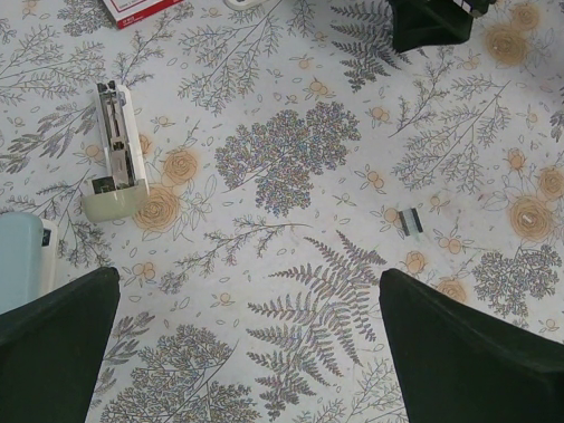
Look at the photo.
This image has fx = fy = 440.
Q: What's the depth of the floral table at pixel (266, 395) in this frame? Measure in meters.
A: 0.329 m
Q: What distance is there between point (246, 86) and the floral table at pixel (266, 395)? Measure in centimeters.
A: 25.9 cm
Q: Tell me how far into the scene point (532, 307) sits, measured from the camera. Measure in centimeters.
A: 37.5 cm
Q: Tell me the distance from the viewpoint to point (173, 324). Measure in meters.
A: 0.331 m
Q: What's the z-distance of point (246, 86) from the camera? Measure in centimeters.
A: 38.6 cm
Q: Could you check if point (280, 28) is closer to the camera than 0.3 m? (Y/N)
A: N
